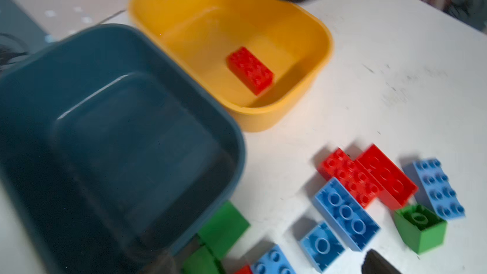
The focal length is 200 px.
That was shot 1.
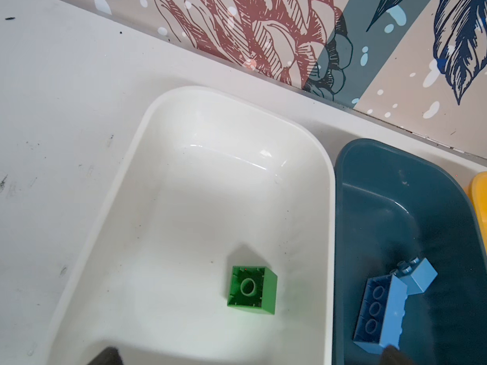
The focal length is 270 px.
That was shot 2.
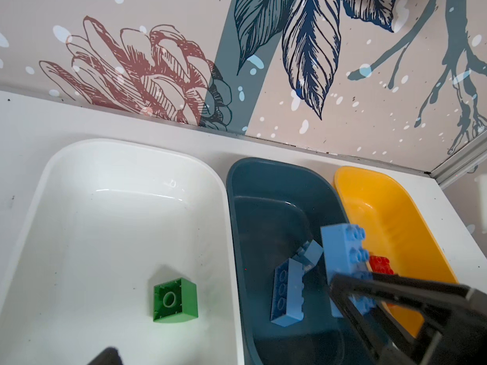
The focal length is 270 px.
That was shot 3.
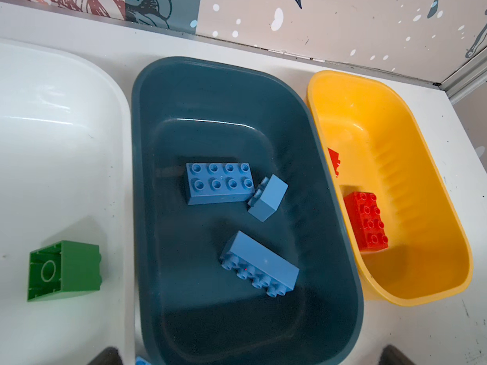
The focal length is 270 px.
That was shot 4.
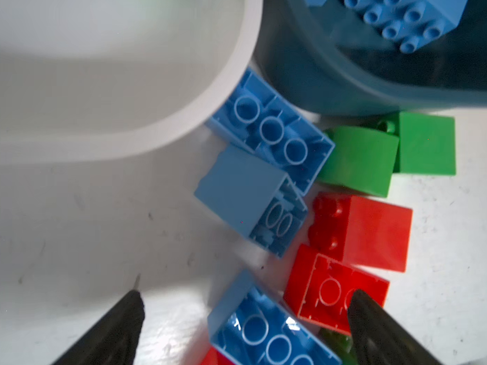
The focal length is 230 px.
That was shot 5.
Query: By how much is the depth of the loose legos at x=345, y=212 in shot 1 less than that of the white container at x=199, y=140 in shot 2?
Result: 58 mm
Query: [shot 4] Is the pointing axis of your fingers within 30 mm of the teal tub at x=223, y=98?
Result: no
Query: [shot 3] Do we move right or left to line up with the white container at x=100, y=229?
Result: left
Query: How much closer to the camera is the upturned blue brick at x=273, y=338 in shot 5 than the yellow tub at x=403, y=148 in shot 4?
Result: 231 mm
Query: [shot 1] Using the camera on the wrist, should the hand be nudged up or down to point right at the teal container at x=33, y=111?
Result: up
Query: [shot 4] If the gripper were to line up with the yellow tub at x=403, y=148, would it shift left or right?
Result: right
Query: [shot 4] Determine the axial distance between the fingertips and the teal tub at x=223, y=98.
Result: 226 mm
